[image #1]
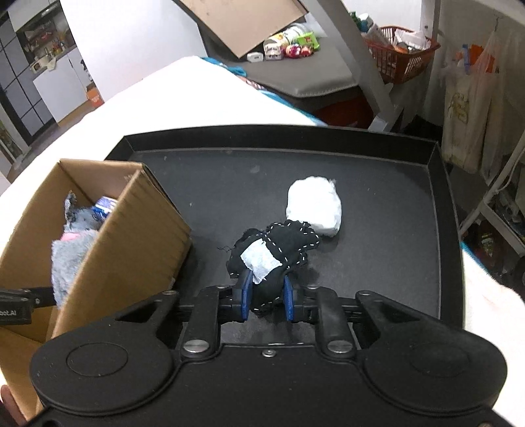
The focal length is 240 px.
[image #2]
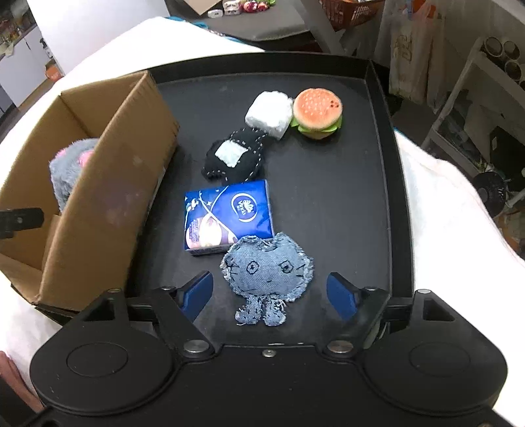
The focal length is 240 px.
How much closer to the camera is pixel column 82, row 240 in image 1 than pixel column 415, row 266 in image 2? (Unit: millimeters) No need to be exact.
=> 31 millimeters
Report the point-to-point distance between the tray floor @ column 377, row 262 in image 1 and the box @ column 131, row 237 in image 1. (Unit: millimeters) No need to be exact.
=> 179 millimeters
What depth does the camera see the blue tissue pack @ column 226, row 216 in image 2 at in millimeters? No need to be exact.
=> 188 millimeters
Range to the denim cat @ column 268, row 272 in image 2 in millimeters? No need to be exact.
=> 164 millimeters
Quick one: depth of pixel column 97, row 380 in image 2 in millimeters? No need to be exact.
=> 35 millimeters
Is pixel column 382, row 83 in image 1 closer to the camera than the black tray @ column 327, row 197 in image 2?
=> no
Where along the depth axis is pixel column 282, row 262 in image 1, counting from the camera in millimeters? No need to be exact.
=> 134 millimeters
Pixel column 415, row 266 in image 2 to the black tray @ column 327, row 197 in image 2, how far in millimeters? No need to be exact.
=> 98 millimeters
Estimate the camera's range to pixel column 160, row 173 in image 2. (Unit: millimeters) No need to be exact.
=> 210 millimeters
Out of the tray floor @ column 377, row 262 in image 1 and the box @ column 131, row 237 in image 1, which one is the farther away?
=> the tray floor
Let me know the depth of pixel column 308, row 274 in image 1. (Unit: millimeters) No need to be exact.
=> 185 millimeters
